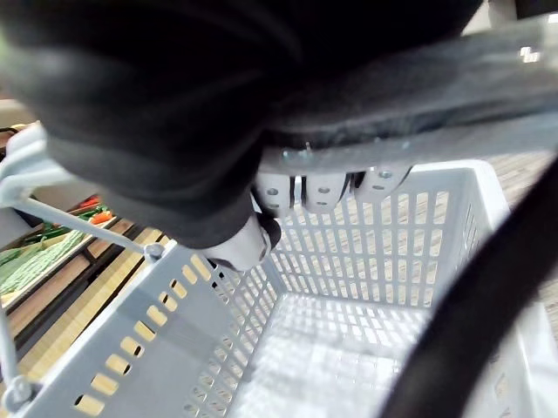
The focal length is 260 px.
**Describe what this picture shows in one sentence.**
A black and grey robotic hand or gripper reaches over an empty light grey plastic basket with slotted sides, with what looks like a display of green and red produce to the left.

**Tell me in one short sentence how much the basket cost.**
The photo doesn't show what the basket cost, so I can't tell.

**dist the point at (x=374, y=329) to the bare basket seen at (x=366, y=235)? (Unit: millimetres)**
122

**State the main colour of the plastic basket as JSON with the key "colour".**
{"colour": "light grey"}

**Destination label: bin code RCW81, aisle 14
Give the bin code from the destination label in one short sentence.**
The bin code is RCW81.

